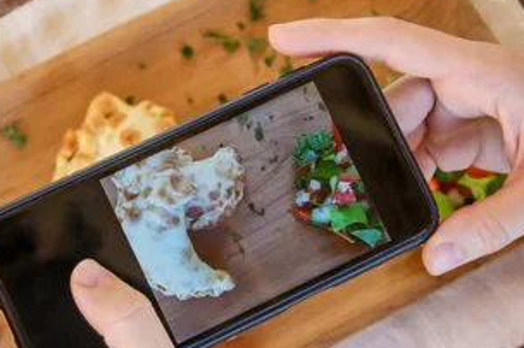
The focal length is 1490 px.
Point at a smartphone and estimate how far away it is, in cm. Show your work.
Position in the image: (212, 224)
Endpoints: (6, 310), (405, 142)
Size in the image = sqrt((405 - 6)^2 + (310 - 142)^2) = 433 px
Physical size: about 15.4 cm
Depth = focal length * physical size / size in the image = 1490 * 15.4 / 433 = 53.0 cm
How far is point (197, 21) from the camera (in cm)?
64.9
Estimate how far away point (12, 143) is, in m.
0.63
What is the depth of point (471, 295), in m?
0.64
